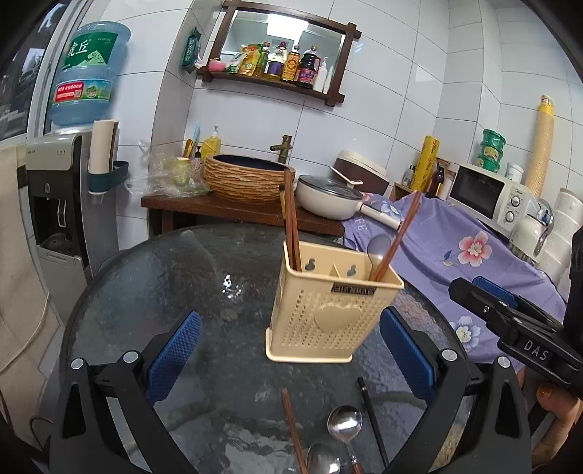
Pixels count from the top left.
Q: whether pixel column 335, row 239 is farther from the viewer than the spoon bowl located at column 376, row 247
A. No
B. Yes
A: B
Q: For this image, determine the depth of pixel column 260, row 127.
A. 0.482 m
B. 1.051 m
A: B
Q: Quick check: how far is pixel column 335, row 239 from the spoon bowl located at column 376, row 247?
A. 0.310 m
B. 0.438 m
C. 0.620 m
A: C
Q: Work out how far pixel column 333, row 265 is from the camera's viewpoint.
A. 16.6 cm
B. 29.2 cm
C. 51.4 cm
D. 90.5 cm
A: B
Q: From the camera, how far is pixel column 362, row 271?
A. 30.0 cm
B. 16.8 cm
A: A
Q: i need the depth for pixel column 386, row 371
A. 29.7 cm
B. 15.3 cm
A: A
